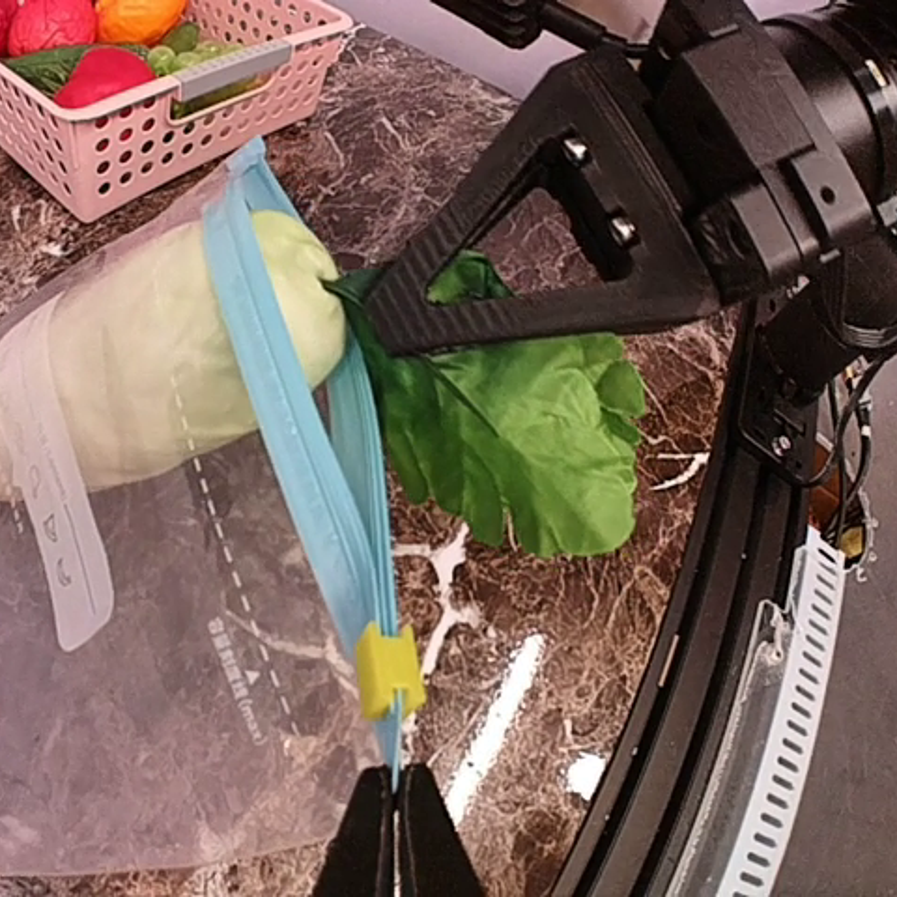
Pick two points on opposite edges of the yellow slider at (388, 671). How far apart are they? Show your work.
True size: about 1.0 cm
Endpoints: (357, 671), (419, 671)
Size in the image = 419 - 357 = 62 px
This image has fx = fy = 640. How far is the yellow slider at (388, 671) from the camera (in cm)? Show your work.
Depth = focal length * true size / size in the image = 640 * 1.0 / 62 = 10.3 cm
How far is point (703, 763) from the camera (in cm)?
25.8
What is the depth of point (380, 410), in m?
0.169
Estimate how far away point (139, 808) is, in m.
0.204
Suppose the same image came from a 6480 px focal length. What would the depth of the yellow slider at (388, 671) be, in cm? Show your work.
Depth = focal length * true size / size in the image = 6480 * 1.0 / 62 = 104.5 cm
